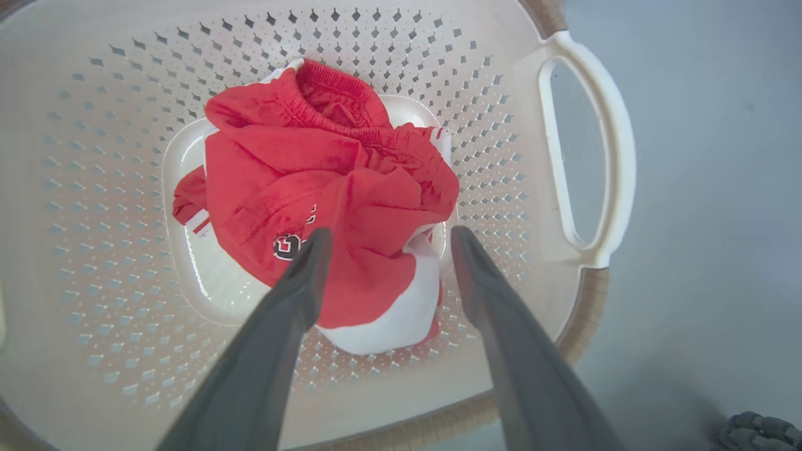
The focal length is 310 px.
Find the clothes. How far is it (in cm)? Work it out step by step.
Pixel: (326, 170)
Endpoints: (218, 94), (440, 280)
Apparent size = √((440 - 218)² + (280 - 94)²) = 290 px
True size ≈ 19.7 cm
Depth = focal length · true size / apparent size = 310 · 19.7 / 290 = 21.1 cm
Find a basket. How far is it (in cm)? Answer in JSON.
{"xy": [94, 156], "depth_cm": 19.2}
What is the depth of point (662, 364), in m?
0.337
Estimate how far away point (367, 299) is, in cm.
16.9
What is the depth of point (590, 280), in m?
0.161
